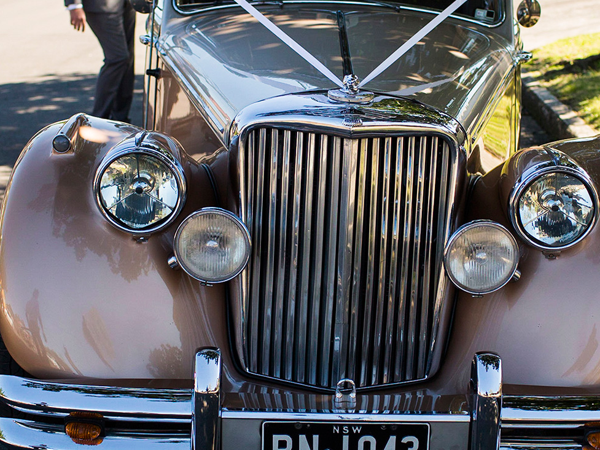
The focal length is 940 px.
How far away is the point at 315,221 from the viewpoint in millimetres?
2635

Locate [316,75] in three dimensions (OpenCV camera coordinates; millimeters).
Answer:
(59, -531, 3321)

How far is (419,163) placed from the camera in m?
2.62

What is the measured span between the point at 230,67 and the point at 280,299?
3.82 ft

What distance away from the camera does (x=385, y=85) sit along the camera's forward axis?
3244mm

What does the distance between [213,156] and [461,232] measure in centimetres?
92

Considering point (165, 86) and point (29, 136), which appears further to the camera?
point (29, 136)

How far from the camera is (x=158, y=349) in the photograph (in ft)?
8.65

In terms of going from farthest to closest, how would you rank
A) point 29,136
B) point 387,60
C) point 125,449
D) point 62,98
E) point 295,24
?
point 62,98, point 29,136, point 295,24, point 387,60, point 125,449

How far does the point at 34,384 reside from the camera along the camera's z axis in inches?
100

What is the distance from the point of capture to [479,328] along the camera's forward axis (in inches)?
106

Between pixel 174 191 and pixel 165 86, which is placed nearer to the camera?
pixel 174 191

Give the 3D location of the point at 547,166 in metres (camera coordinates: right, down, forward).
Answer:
(0.73, -0.17, 2.75)

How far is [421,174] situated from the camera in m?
2.63

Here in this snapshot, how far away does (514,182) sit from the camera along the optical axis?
109 inches

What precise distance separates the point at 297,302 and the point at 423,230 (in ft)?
1.36

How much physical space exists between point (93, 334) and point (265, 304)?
1.59ft

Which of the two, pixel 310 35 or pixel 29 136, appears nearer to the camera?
pixel 310 35

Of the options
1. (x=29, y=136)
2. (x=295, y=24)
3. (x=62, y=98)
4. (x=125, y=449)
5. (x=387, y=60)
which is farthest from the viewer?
(x=62, y=98)

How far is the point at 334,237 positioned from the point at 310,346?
0.33 m

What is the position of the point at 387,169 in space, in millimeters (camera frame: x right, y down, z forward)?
(241, -155, 2598)

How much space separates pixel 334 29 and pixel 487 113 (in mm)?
838

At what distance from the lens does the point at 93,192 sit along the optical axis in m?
2.75
